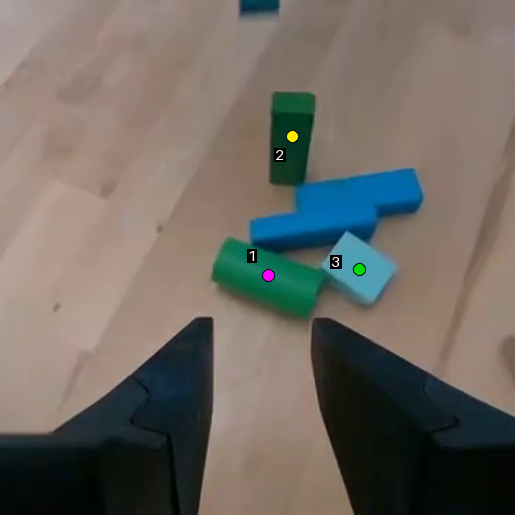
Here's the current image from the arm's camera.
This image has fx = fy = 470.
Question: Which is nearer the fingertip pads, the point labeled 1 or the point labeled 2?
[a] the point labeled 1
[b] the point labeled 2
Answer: a

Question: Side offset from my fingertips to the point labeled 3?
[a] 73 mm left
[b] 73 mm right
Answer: b

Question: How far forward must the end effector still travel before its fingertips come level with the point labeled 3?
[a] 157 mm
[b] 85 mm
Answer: a

